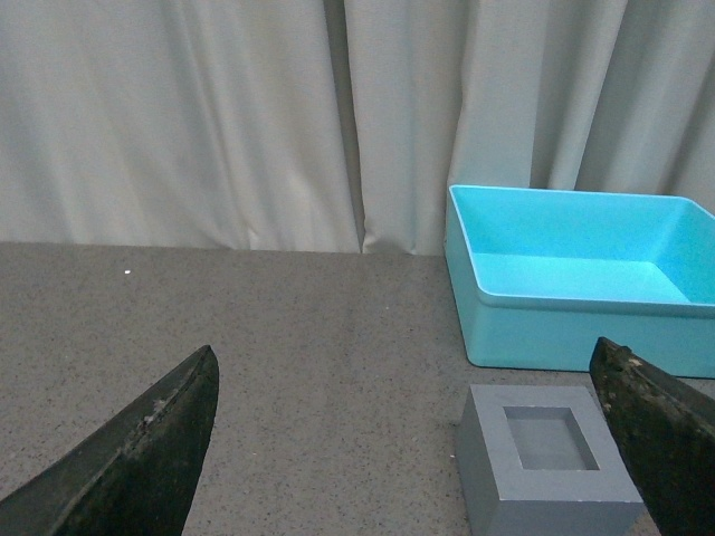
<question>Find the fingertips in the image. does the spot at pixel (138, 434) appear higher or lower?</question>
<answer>lower</answer>
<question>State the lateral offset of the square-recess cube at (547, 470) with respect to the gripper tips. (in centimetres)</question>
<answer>right 11.2 centimetres</answer>
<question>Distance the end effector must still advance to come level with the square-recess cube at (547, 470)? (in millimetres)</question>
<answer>about 104 millimetres</answer>
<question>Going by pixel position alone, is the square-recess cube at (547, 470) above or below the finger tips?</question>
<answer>below</answer>
